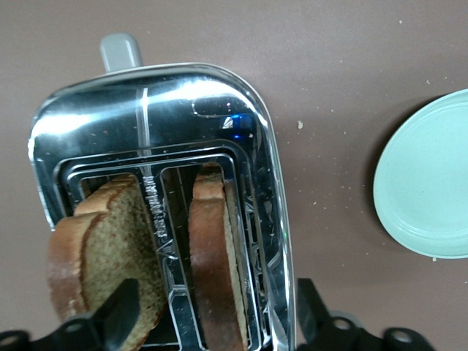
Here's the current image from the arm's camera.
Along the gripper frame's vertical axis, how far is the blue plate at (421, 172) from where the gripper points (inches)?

Go 2.2 in up.

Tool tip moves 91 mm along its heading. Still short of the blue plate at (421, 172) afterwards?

Yes.

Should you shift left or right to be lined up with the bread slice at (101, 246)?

Should be left.

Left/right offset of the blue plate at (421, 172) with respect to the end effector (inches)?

Close to 9.0 in right.

